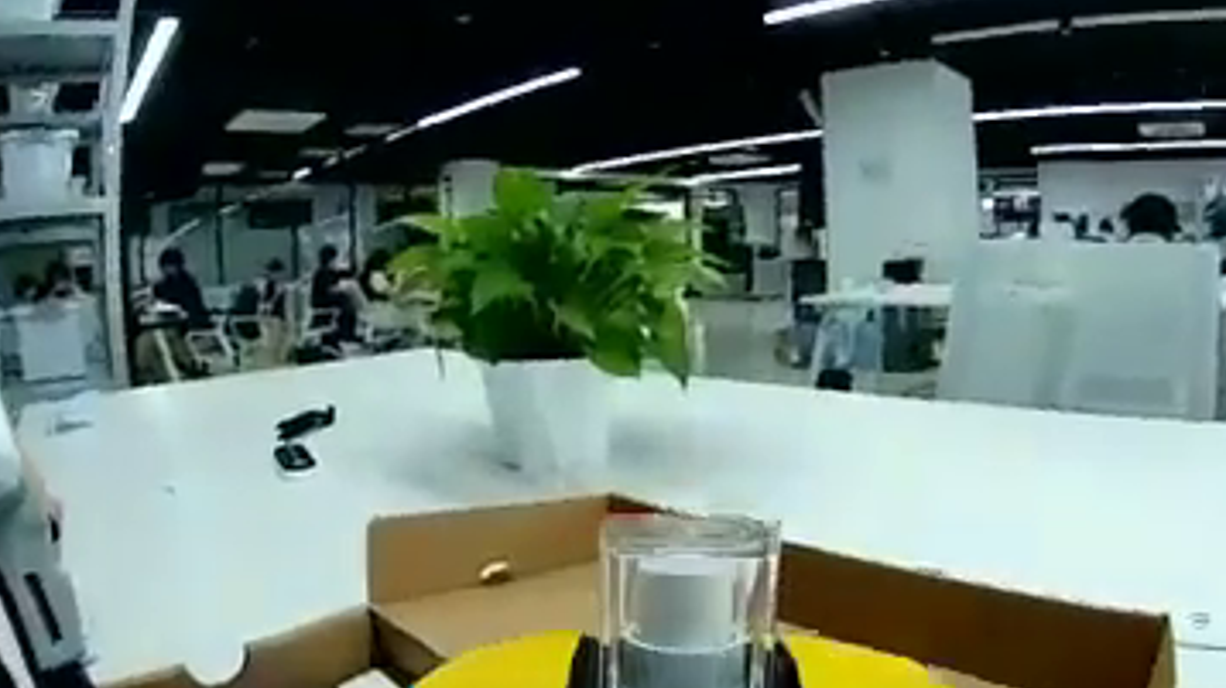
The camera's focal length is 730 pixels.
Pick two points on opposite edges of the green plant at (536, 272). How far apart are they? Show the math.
Actual size ≈ 32.2 cm
Edges: (410, 248), (682, 300)
Size in pixels = √((682 - 410)² + (300 - 248)²) = 277 px
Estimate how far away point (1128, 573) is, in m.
0.427
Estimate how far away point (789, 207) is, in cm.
545.1
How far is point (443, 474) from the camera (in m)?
0.811
